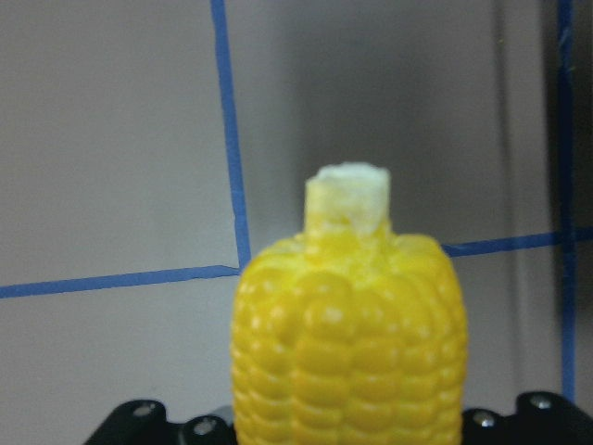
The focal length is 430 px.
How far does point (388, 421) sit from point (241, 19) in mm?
308

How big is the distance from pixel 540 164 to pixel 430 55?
0.402 feet

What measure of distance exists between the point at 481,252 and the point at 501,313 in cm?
5.7

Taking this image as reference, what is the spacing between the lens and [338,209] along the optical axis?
12.0cm

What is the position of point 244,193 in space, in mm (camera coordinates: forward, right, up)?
(344, -45, 23)

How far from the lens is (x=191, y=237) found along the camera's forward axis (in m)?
0.347

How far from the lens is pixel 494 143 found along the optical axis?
33.9 cm

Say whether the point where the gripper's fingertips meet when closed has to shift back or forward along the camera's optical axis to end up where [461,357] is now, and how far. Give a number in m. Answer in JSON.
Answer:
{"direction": "back", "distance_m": 0.041}

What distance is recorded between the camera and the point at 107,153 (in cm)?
34.4

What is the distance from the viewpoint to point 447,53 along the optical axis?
0.330 m

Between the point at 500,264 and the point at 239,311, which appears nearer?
the point at 239,311

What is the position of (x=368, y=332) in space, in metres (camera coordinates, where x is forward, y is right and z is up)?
(0.104, 0.016, -0.027)

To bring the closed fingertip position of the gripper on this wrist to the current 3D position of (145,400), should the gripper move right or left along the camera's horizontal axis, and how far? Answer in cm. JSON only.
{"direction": "left", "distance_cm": 5.5}

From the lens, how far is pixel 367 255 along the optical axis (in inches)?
4.64

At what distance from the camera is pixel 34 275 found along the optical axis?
0.354 m

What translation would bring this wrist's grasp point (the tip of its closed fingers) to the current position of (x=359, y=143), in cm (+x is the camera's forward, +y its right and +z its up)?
(18.1, 3.5, 12.1)

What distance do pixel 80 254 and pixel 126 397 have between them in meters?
0.130

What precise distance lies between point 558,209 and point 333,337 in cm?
31.1

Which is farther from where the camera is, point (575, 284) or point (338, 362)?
point (575, 284)

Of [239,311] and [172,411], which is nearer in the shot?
[239,311]

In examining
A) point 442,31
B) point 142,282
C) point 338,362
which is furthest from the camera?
point 142,282

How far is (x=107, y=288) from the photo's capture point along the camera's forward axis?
35.5 centimetres

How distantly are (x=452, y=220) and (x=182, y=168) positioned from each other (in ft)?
0.726

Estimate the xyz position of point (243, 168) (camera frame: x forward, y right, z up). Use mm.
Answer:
(342, -46, 43)

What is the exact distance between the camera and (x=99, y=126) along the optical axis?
341 mm

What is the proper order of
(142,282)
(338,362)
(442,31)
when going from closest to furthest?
(338,362) < (442,31) < (142,282)

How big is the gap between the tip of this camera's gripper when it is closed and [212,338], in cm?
21.6
